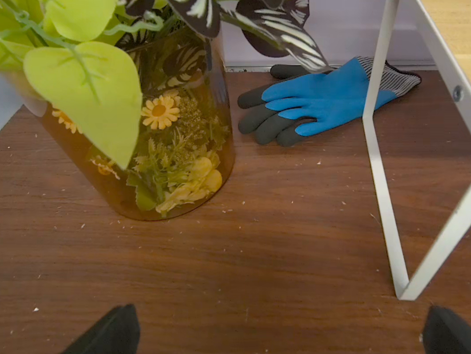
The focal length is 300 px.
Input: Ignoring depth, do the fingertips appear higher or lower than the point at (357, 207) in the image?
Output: In the image, the fingertips appear lower than the point at (357, 207).
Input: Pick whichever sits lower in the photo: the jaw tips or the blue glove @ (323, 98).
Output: In the photo, the jaw tips appear lower than the blue glove @ (323, 98).
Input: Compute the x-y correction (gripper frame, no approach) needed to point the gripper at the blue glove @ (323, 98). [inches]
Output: Move 2.3 inches right and 1.2 inches down.
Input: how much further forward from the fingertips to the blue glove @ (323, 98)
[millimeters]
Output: Around 278 millimeters forward.
